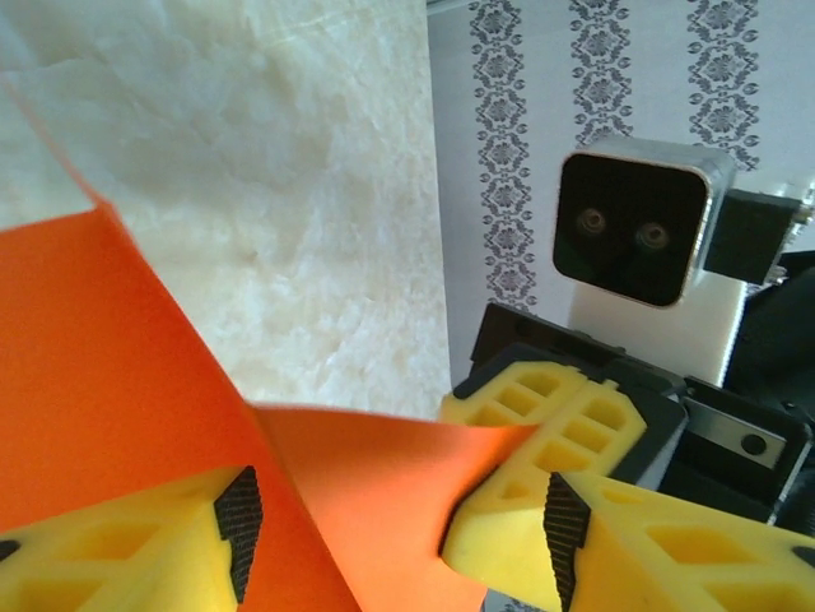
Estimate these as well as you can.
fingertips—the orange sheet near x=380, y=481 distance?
8 millimeters
